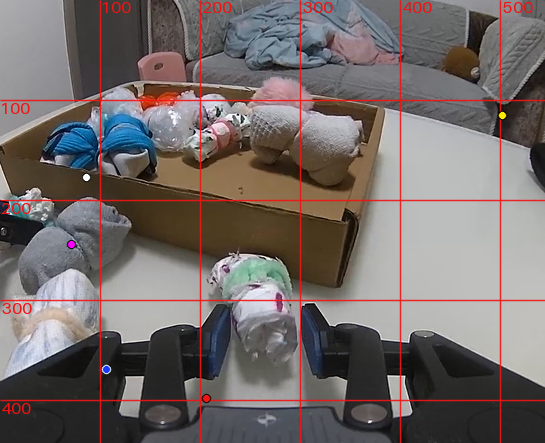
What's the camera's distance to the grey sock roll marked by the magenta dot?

167 mm

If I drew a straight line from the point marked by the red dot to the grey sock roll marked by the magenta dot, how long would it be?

109 mm

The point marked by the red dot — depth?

136 mm

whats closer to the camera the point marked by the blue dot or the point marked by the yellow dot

the point marked by the blue dot

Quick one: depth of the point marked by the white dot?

210 mm

